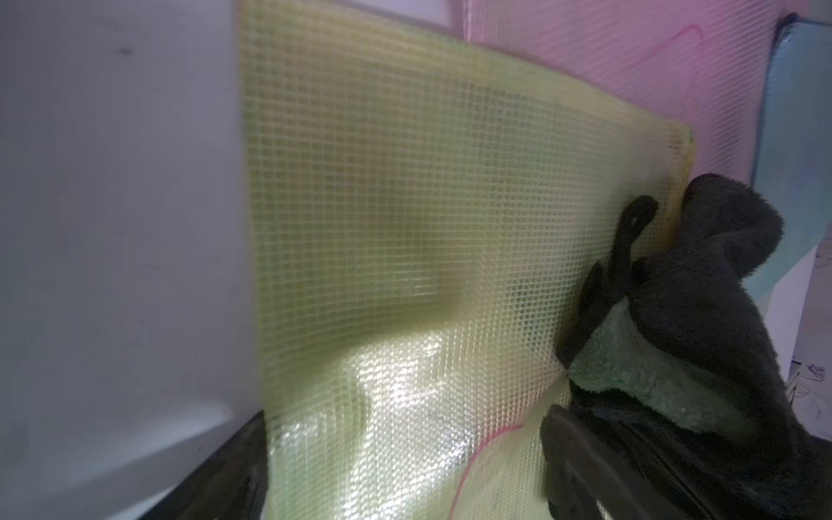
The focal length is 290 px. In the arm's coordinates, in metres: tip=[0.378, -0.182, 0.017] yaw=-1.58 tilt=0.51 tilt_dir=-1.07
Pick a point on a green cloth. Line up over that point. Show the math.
Green cloth: pixel (619, 362)
Where the gripper would land: (397, 396)
Error right in the image ~ 0.104 m
Error up in the image ~ -0.005 m, after correcting for the viewing angle (in raw pixels, the point is above the landing spot)
Image right, in the arm's axes = (cos(yaw), sin(yaw)) = (cos(-1.58), sin(-1.58)) = (-0.009, -1.000)
Image up, in the arm's axes = (-sin(yaw), cos(yaw)) = (1.000, -0.009)
Move = error right * image right + error up * image up = 0.104 * (-0.009, -1.000) + (-0.005) * (1.000, -0.009) = (-0.006, -0.104) m
New position = tip + move = (0.378, -0.182) + (-0.006, -0.104) = (0.372, -0.286) m
Length of the move = sqrt((-0.006)**2 + (-0.104)**2) = 0.104 m
Lined up before the move (within 0.02 m)? 0.104 >= 0.02, so no
